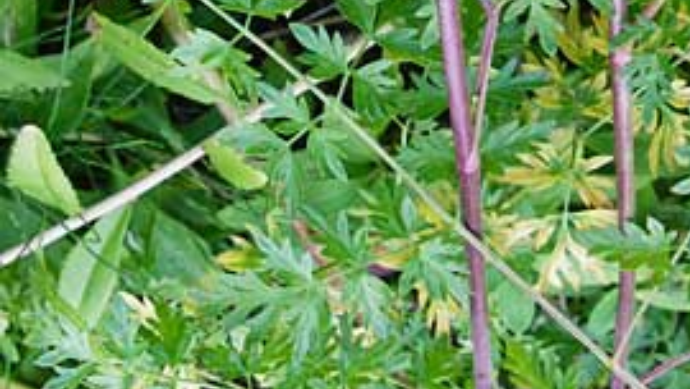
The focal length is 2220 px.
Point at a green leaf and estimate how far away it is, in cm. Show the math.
Pixel: (152, 62)
Opposite edges: (95, 24), (213, 103)
Span in the image = √((213 − 95)² + (103 − 24)²) = 142 px
Actual span ≈ 7.9 cm
Distance from the camera = focal length × actual span / span in the image = 2220 × 7.9 / 142 = 123.5 cm
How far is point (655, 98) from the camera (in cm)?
114.8
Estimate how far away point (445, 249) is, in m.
1.155
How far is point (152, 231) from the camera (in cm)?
147.4
